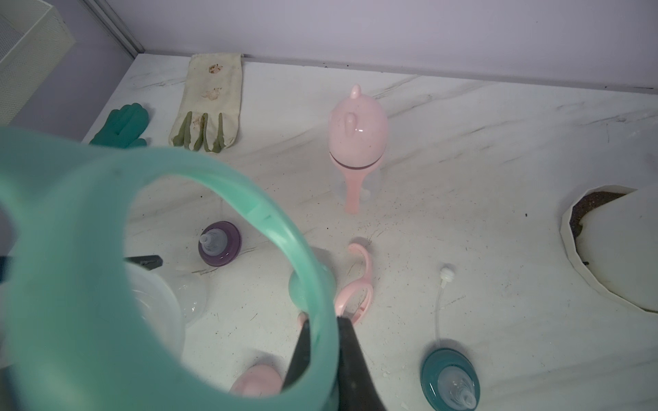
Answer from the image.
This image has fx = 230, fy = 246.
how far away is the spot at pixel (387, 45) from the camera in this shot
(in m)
0.470 meters
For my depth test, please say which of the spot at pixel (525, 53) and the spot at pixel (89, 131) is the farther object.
the spot at pixel (89, 131)
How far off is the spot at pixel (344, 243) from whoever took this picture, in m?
0.367 meters
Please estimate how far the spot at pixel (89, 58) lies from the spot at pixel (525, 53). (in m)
0.916 meters
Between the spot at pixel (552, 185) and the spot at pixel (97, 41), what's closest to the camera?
the spot at pixel (552, 185)
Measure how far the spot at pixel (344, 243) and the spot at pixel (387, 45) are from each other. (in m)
0.385 meters
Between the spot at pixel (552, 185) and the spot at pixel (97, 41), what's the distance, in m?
0.970 meters
